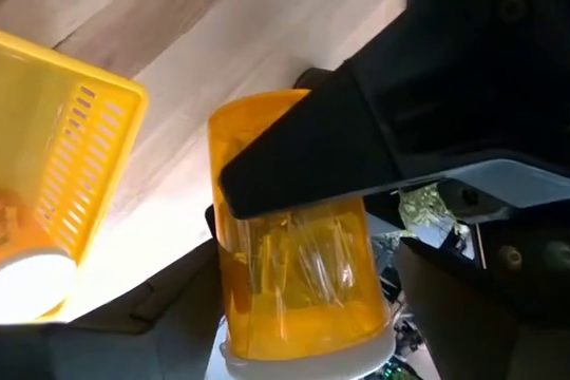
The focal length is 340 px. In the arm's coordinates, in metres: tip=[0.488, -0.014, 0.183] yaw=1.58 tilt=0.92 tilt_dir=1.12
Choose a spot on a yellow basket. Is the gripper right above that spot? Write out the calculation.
Yellow basket: at (43, 114)
Spot straight below the gripper: (72, 91)
Error right in the image: about -0.016 m
Error up in the image: about -0.012 m
Image right, in the arm's axes = (cos(yaw), sin(yaw)) = (cos(1.58), sin(1.58)) = (-0.009, 1.000)
Image up, in the arm's axes = (-sin(yaw), cos(yaw)) = (-1.000, -0.009)
Move = error right * image right + error up * image up = -0.016 * (-0.009, 1.000) + (-0.012) * (-1.000, -0.009) = (0.012, -0.016) m
Goal = tip + move = (0.488, -0.014) + (0.012, -0.016) = (0.500, -0.030) m
Distance to move = sqrt(0.012^2 + (-0.016)^2) = 0.02000 m
Lined up (within 0.02 m)? 0.02000 >= 0.02, so no
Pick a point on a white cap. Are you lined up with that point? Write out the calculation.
White cap: at (27, 285)
Spot straight below the gripper: (72, 91)
Error right in the image: about -0.071 m
Error up in the image: about -0.063 m
Image right, in the arm's axes = (cos(yaw), sin(yaw)) = (cos(1.58), sin(1.58)) = (-0.009, 1.000)
Image up, in the arm's axes = (-sin(yaw), cos(yaw)) = (-1.000, -0.009)
Move = error right * image right + error up * image up = -0.071 * (-0.009, 1.000) + (-0.063) * (-1.000, -0.009) = (0.064, -0.070) m
Goal = tip + move = (0.488, -0.014) + (0.064, -0.070) = (0.552, -0.084) m
Distance to move = sqrt(0.064^2 + (-0.070)^2) = 0.095 m
Lined up (within 0.02 m)? 0.095 >= 0.02, so no
